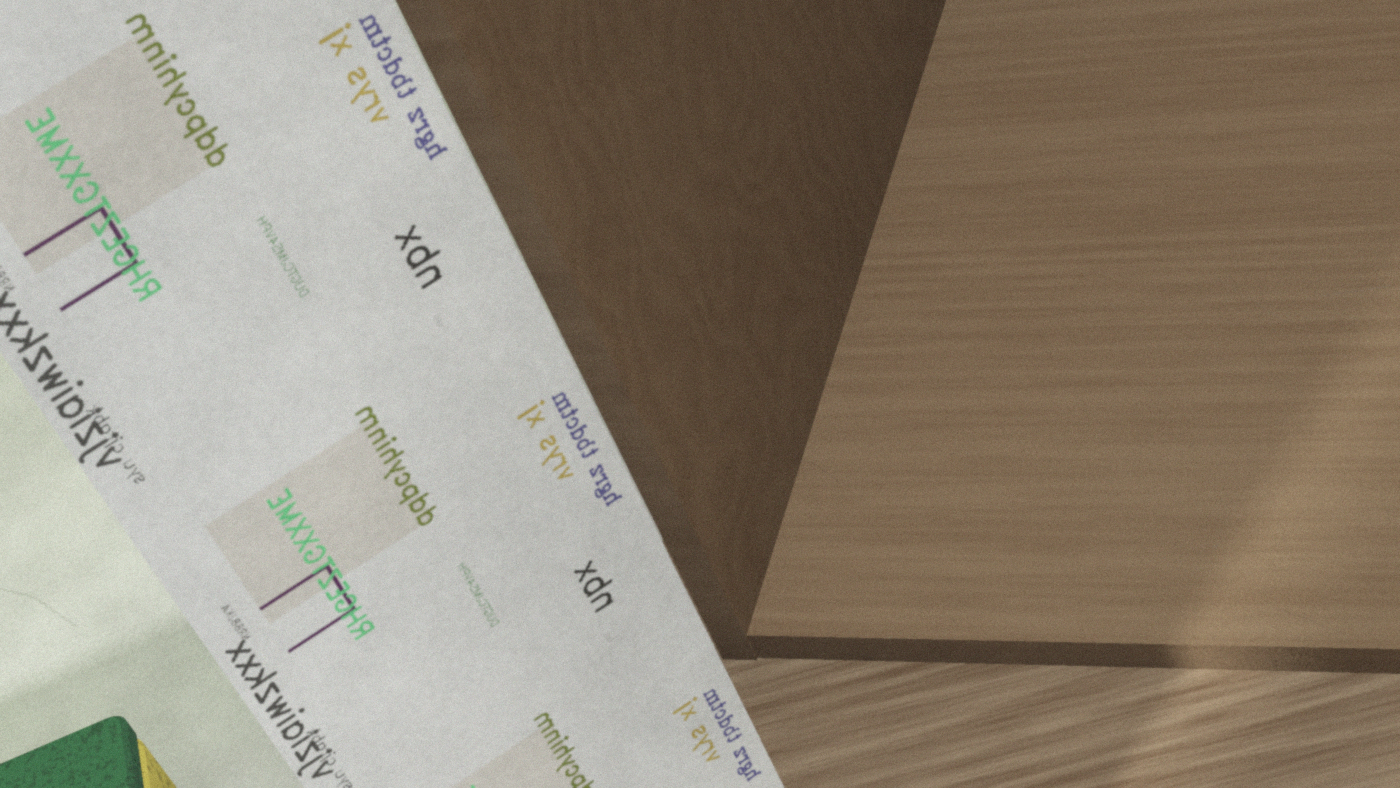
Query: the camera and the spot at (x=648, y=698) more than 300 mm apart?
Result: Yes
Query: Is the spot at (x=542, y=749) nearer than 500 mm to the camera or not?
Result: Yes
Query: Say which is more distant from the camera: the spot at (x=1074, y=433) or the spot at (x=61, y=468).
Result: Depth comparison of the spot at (x=1074, y=433) and the spot at (x=61, y=468): the farther is the spot at (x=61, y=468).
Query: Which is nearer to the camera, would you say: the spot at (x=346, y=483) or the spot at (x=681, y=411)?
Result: Between the spot at (x=681, y=411) and the spot at (x=346, y=483), the nearer to the camera turns out to be the spot at (x=346, y=483).
